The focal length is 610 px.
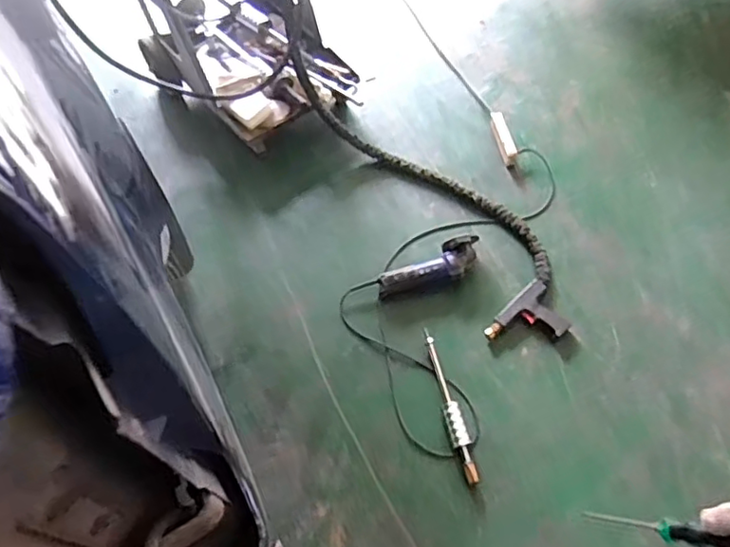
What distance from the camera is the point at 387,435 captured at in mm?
1467

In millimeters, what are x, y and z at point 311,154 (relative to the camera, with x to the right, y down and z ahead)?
(-157, -359, 1841)

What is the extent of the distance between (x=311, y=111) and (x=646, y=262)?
106.0cm

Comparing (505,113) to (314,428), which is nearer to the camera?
(314,428)

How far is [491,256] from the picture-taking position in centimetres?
165.5

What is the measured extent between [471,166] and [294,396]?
82.4 cm

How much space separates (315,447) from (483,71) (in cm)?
130.1

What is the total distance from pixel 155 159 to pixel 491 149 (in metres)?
1.034

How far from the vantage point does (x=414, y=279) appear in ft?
5.269

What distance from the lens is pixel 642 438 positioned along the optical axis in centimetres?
138.8

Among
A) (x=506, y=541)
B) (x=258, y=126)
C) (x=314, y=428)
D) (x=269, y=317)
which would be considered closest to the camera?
(x=506, y=541)

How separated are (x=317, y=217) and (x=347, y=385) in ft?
1.684

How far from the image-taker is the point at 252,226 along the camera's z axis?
177.5 centimetres

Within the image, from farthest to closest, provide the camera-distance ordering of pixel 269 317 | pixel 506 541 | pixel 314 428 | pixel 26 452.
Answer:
pixel 269 317 → pixel 314 428 → pixel 506 541 → pixel 26 452

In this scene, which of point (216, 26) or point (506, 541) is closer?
point (506, 541)

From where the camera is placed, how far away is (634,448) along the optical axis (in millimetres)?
1373

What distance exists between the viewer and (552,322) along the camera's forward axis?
60.93 inches

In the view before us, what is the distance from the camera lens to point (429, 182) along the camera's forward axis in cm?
177.8

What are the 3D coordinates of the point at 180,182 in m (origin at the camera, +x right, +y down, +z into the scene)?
(-0.550, -0.277, 1.892)

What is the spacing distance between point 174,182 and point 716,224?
160.6cm

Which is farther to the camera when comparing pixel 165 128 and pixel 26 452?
pixel 165 128

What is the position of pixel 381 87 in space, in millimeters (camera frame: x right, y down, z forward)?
(56, -630, 2046)

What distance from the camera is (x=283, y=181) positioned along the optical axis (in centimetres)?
186.6
